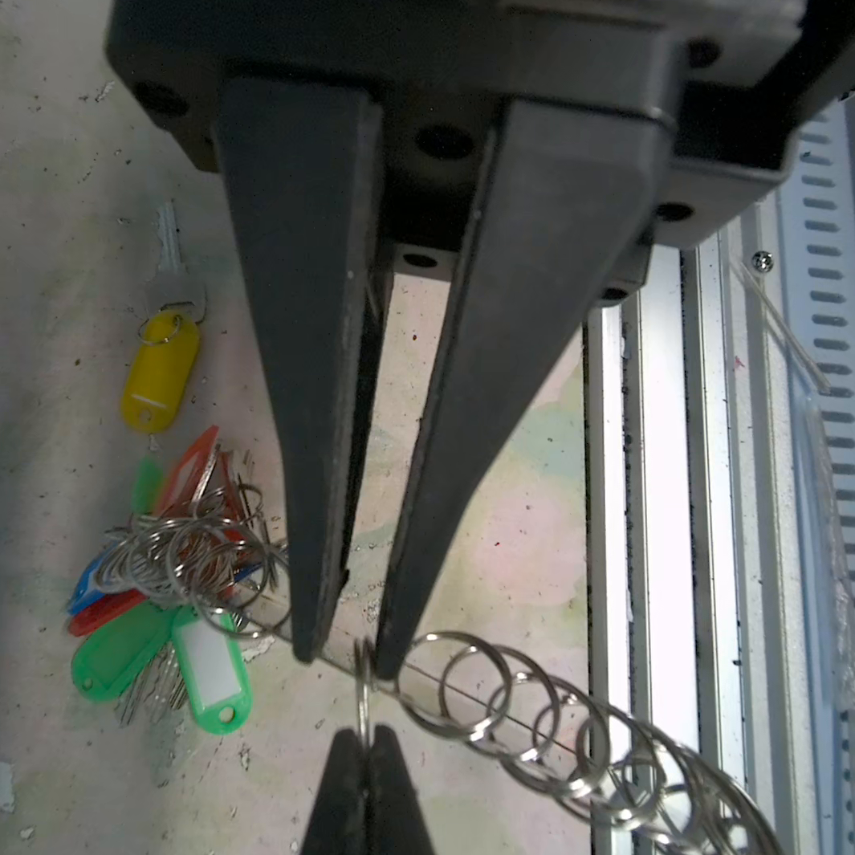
Along its longest axis, how long is the green oblong plastic tag at pixel (213, 666) in centimeters? 4.4 centimeters
Would a 4 centimeters slot accommodate the green oblong plastic tag at pixel (213, 666) widthwise? (Y/N) Y
Can you estimate how far the yellow-tagged key at pixel (169, 335) is from the green oblong plastic tag at pixel (213, 666) in centimeters? 12.1 centimeters
